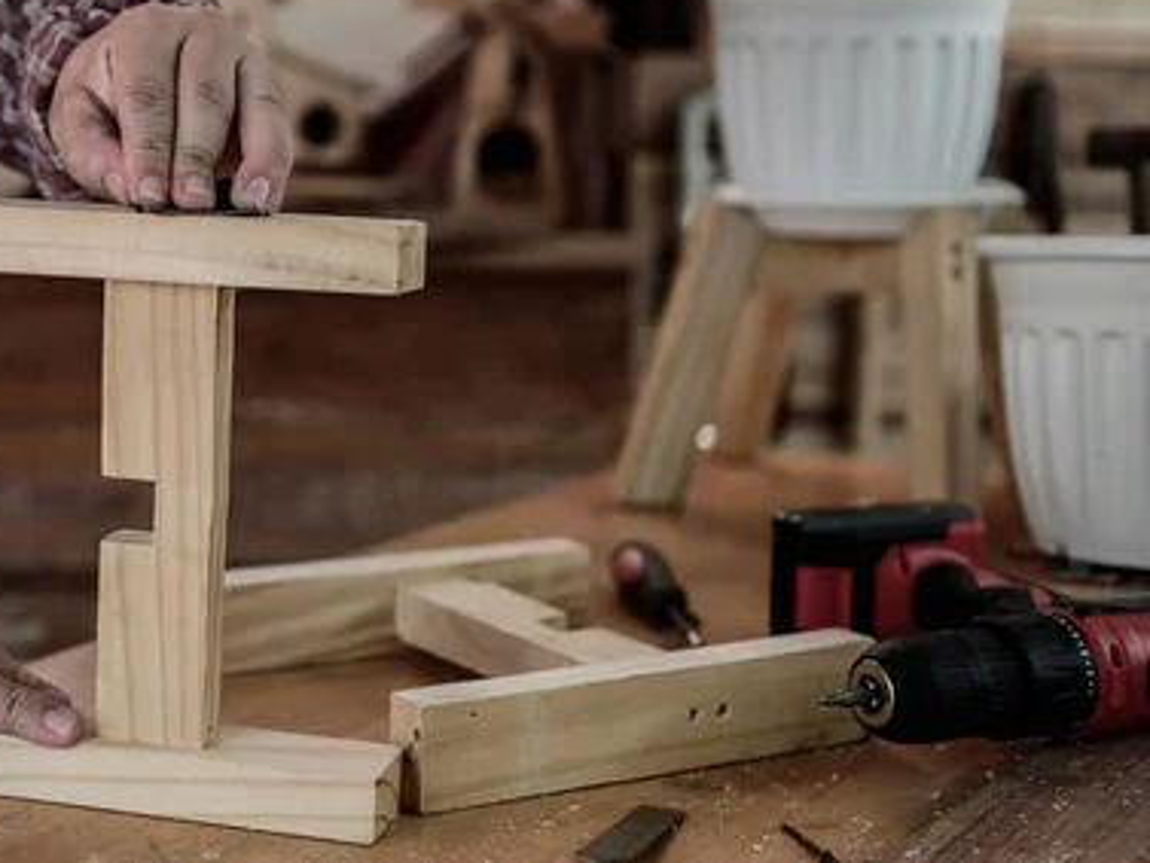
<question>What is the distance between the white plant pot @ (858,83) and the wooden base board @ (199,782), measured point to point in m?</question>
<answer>0.70 meters</answer>
